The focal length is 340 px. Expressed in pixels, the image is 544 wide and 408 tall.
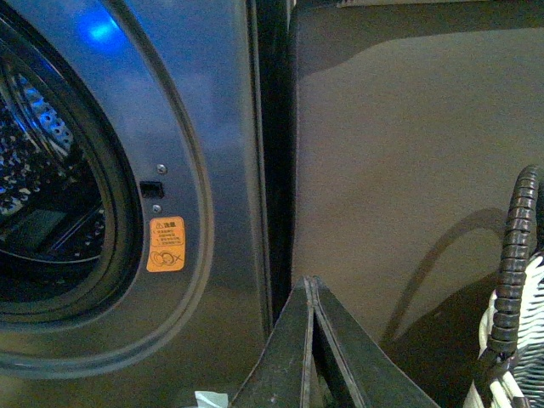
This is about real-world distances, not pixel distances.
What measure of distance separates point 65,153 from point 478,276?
806mm

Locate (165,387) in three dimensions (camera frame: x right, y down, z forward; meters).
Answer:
(-0.128, 0.215, 0.402)

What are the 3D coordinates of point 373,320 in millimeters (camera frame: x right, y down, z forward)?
(101, 112, 337)

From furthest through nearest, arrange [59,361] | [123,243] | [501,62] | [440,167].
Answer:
[59,361]
[123,243]
[440,167]
[501,62]

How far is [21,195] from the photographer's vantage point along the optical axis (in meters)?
0.701

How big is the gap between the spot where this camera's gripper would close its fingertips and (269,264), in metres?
0.224

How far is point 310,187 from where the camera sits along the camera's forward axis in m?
0.279

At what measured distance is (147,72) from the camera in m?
0.227

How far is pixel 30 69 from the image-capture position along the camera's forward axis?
238 millimetres

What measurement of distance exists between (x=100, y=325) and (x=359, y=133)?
1.107 ft

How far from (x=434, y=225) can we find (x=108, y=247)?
0.294 metres

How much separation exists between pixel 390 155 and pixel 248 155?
108mm

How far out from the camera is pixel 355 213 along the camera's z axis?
0.285 meters

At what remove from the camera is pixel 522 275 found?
0.161m

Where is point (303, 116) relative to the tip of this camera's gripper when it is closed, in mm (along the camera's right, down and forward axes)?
(16, -91, 151)

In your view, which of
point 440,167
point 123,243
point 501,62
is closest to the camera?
point 501,62

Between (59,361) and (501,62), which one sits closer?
(501,62)

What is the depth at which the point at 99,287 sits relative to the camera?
0.349 m

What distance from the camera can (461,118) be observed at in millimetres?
240

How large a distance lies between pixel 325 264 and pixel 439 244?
0.099 meters

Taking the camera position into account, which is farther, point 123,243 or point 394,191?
point 123,243

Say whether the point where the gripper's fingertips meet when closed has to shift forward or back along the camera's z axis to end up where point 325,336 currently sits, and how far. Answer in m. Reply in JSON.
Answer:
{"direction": "back", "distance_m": 0.022}

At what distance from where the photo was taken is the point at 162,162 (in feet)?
0.860

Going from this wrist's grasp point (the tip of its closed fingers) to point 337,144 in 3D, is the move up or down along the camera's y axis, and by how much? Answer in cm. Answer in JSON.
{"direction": "up", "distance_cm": 7.1}

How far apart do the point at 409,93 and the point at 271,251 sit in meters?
0.176

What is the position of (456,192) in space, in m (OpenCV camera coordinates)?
(0.146, -0.012, 0.267)

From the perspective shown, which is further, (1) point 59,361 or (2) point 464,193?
(1) point 59,361
